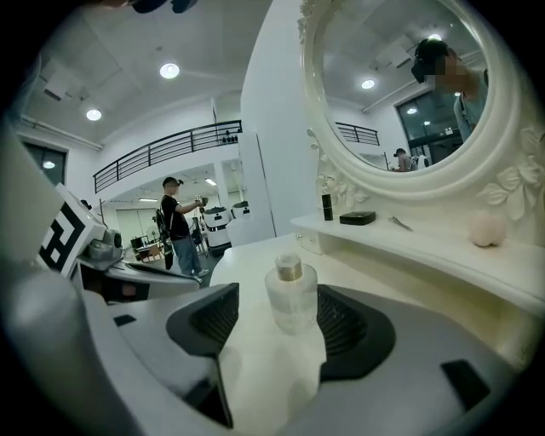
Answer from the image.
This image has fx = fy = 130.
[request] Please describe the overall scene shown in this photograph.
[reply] A gripper with dark, ridged pads is positioned around a clear bottle on a pale dressing table with an ornate mirror and a shelf holding a few small items. Behind it is a bright indoor space with ceiling lights and a black railing on an upper level. A person in a dark cap and dark T-shirt stands in the background.
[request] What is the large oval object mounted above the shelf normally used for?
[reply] It is a mirror, which is normally used for viewing one's own reflection.
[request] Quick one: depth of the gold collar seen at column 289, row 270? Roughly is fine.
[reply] The photo places the gold collar seen at column 289, row 270 at a depth of 14 centimetres.
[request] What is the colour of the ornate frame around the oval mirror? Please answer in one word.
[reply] White
